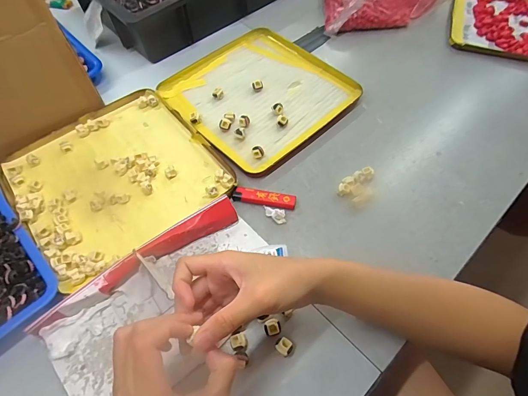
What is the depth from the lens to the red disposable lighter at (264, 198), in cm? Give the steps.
Edge pixels: (232, 192), (296, 203)
Actual size across the line of sight: about 8.1 cm
Size in the image = sqrt((296 - 232)^2 + (203 - 192)^2) = 65 px
Focal length: about 330 px
Distance = focal length * actual size / size in the image = 330 * 8.1 / 65 = 41.1 cm
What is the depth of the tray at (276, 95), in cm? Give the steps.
Edge pixels: (157, 87), (362, 92)
Actual size across the line of sight: about 32.2 cm
Size in the image = sqrt((362 - 157)^2 + (92 - 87)^2) = 205 px
Distance = focal length * actual size / size in the image = 330 * 32.2 / 205 = 51.8 cm
